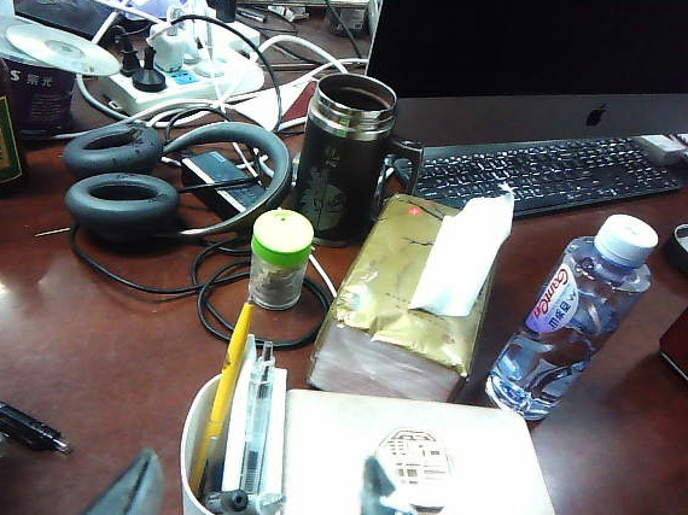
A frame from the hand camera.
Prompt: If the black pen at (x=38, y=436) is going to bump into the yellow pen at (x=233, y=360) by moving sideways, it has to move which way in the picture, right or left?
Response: right

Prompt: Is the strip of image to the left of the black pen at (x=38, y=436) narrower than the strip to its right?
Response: yes

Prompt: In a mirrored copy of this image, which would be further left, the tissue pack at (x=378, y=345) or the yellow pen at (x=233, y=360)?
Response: the tissue pack

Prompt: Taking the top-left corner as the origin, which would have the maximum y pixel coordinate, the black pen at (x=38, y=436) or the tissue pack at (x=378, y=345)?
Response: the black pen

